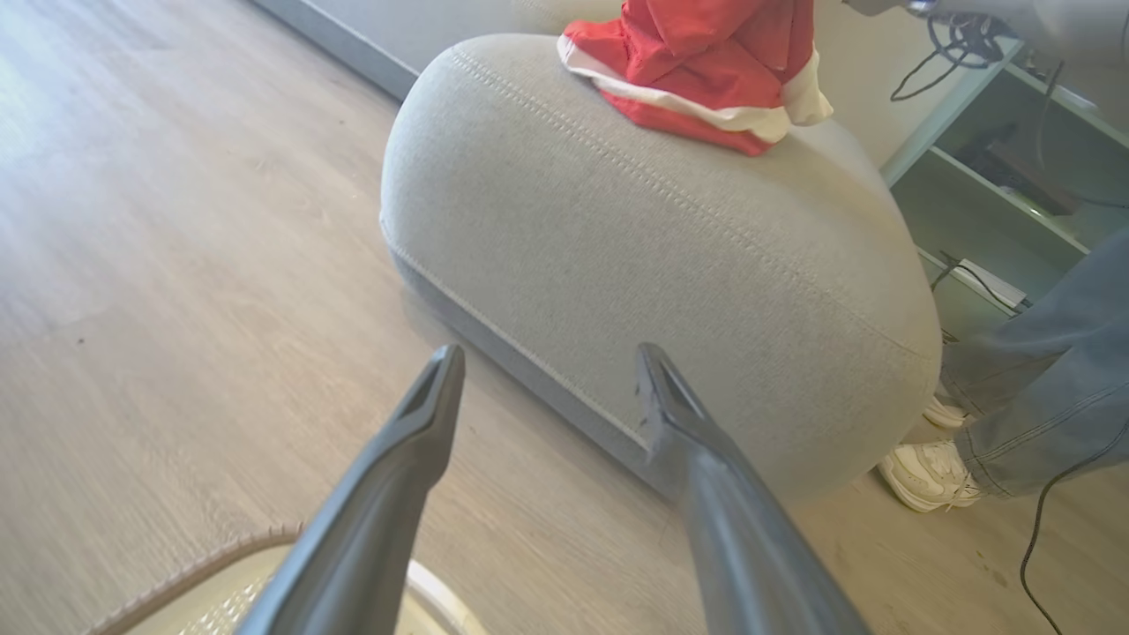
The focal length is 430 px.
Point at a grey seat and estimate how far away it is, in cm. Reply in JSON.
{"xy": [661, 265], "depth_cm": 35.6}
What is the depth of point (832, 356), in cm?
32.6
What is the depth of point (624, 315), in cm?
38.6
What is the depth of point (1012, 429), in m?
0.629
